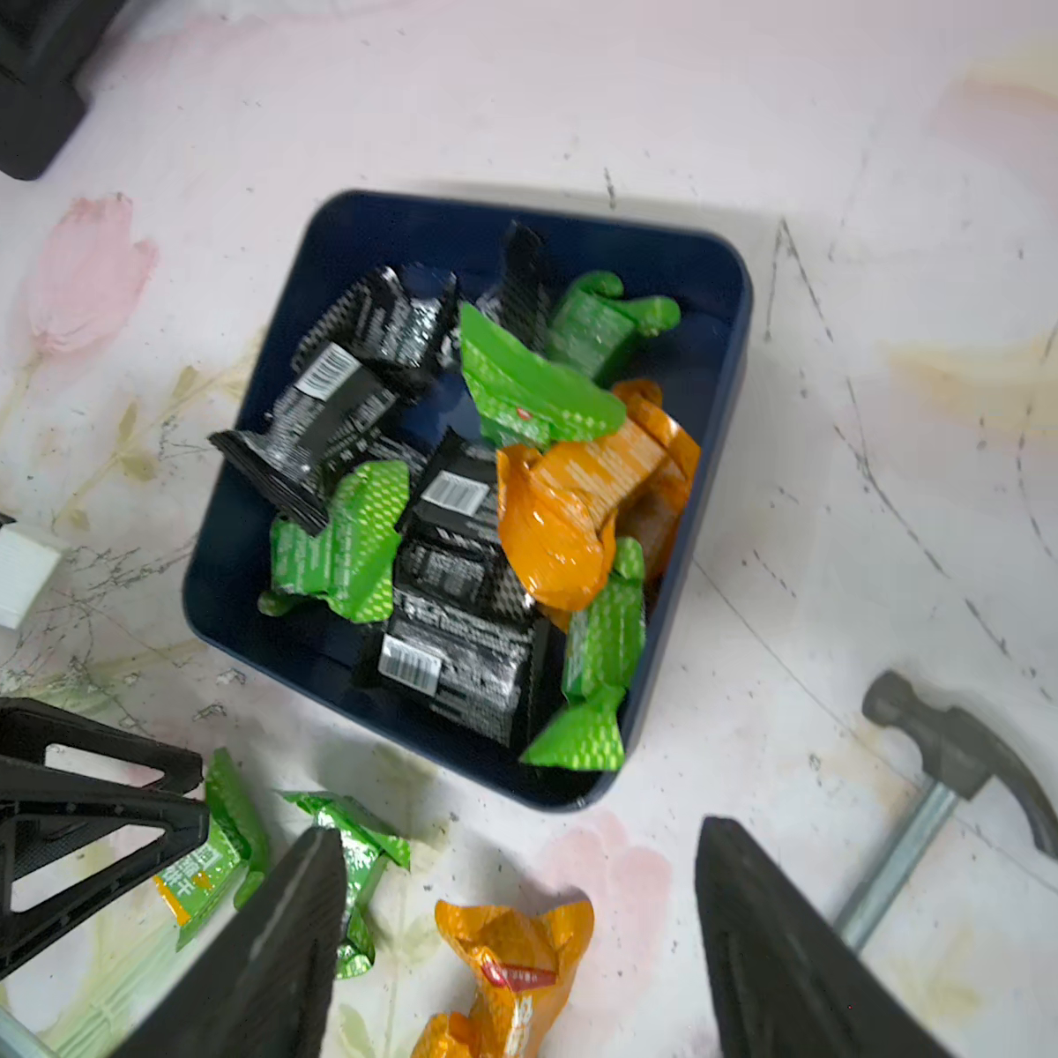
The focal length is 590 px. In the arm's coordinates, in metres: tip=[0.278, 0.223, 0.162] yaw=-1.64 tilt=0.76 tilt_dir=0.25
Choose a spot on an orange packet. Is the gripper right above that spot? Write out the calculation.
Orange packet: at (509, 963)
Going straight down, the gripper lands at: (603, 776)
Offset right in the image ≈ -0.041 m
Offset up in the image ≈ -0.064 m
Image right, in the arm's axes = (cos(yaw), sin(yaw)) = (cos(-1.64), sin(-1.64)) = (-0.069, -0.998)
Image up, in the arm's axes = (-sin(yaw), cos(yaw)) = (0.998, -0.069)
Move = offset right × image right + offset up × image up = -0.041 × (-0.069, -0.998) + (-0.064) × (0.998, -0.069) = (-0.061, 0.045) m
Target = tip + move = (0.278, 0.223) + (-0.061, 0.045) = (0.217, 0.268) m
Length of the move = √((-0.061)² + 0.045²) = 0.076 m
Lined up (within 0.02 m)? 0.076 ≥ 0.02, so no
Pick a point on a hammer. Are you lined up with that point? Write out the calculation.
Hammer: at (959, 741)
Going straight down, the gripper lands at: (603, 776)
Offset right in the image ≈ 0.108 m
Offset up in the image ≈ 0.009 m
Image right, in the arm's axes = (cos(yaw), sin(yaw)) = (cos(-1.64), sin(-1.64)) = (-0.069, -0.998)
Image up, in the arm's axes = (-sin(yaw), cos(yaw)) = (0.998, -0.069)
Move = offset right × image right + offset up × image up = 0.108 × (-0.069, -0.998) + 0.009 × (0.998, -0.069) = (0.002, -0.108) m
Target = tip + move = (0.278, 0.223) + (0.002, -0.108) = (0.280, 0.115) m
Length of the move = √(0.002² + (-0.108)²) = 0.108 m
Lined up (within 0.02 m)? 0.108 ≥ 0.02, so no
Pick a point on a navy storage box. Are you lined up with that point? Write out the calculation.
Navy storage box: at (629, 251)
Going straight down, the gripper lands at: (603, 776)
Offset right in the image ≈ 0.013 m
Offset up in the image ≈ 0.171 m
Image right, in the arm's axes = (cos(yaw), sin(yaw)) = (cos(-1.64), sin(-1.64)) = (-0.069, -0.998)
Image up, in the arm's axes = (-sin(yaw), cos(yaw)) = (0.998, -0.069)
Move = offset right × image right + offset up × image up = 0.013 × (-0.069, -0.998) + 0.171 × (0.998, -0.069) = (0.170, -0.025) m
Target = tip + move = (0.278, 0.223) + (0.170, -0.025) = (0.448, 0.198) m
Length of the move = √(0.170² + (-0.025)²) = 0.172 m
Lined up (within 0.02 m)? 0.172 ≥ 0.02, so no
